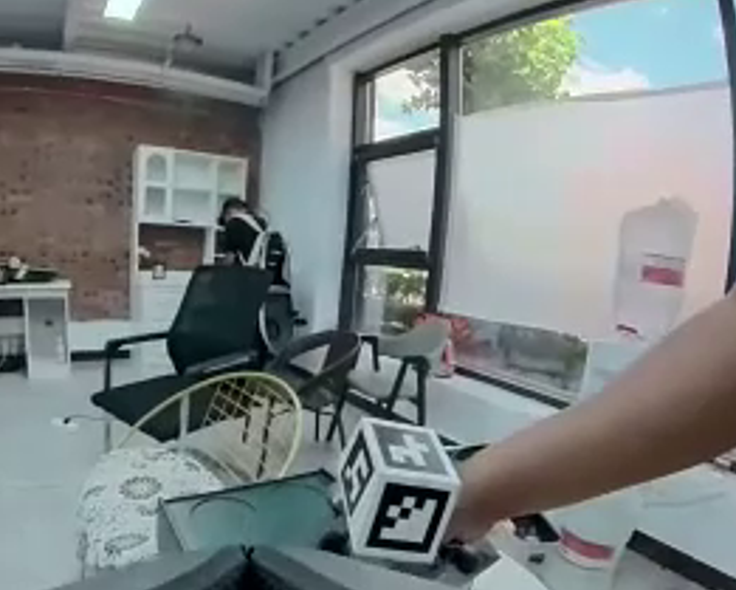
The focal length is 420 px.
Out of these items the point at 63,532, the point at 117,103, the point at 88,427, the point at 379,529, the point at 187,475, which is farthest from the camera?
the point at 117,103

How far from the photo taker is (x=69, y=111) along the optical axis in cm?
317.3

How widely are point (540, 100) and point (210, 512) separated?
3024 mm

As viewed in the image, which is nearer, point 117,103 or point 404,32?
point 404,32

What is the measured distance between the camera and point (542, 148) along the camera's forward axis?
2.721 metres

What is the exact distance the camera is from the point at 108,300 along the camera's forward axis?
3.630 metres

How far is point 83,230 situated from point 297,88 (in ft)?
8.133

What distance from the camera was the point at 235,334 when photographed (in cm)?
173.3

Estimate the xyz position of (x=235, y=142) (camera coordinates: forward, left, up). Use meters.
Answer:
(4.294, 1.342, 1.658)

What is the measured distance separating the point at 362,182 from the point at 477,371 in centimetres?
195.8

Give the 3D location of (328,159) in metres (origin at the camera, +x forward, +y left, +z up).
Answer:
(3.736, 0.317, 1.202)

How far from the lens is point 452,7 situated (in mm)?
2666

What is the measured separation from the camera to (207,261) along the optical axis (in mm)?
4150

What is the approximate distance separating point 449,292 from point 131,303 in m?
2.968

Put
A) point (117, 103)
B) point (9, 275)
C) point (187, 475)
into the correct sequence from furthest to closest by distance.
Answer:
point (117, 103) → point (9, 275) → point (187, 475)

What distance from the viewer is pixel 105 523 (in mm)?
723

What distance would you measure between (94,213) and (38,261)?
2.336ft

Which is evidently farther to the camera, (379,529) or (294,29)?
(294,29)

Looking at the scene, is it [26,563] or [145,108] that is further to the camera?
[145,108]

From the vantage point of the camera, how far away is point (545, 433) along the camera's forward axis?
32.6 centimetres

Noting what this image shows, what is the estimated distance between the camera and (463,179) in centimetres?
316.0

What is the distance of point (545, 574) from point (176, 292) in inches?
146.53

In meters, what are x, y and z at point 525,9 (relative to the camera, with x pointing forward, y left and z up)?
(2.639, -1.117, 1.866)
